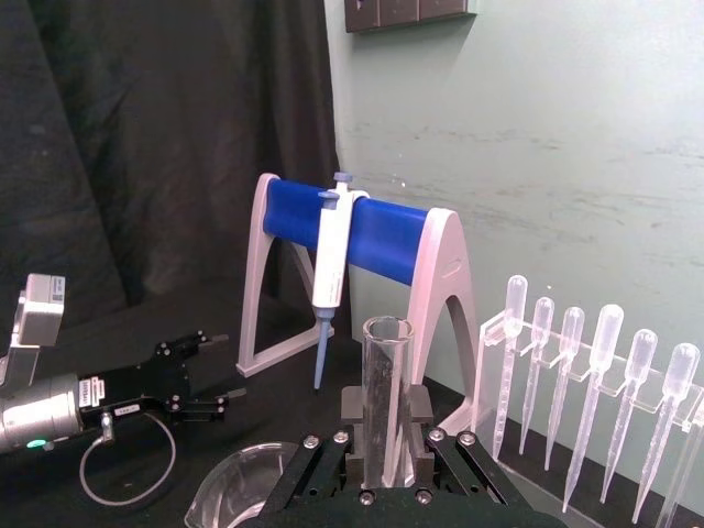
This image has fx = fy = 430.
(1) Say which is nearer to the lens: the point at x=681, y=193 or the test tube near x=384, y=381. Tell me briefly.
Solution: The test tube near x=384, y=381, by the look of it.
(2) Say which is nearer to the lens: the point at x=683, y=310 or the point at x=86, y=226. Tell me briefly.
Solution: The point at x=683, y=310, by the look of it.
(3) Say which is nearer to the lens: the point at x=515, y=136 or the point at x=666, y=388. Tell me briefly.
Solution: The point at x=666, y=388, by the look of it.
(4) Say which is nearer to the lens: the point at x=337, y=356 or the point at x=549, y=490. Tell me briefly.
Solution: The point at x=549, y=490, by the look of it.
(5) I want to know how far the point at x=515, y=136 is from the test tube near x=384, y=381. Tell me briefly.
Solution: About 66.8 cm.
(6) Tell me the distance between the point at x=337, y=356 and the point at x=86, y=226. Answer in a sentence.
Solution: They're about 47.8 cm apart.
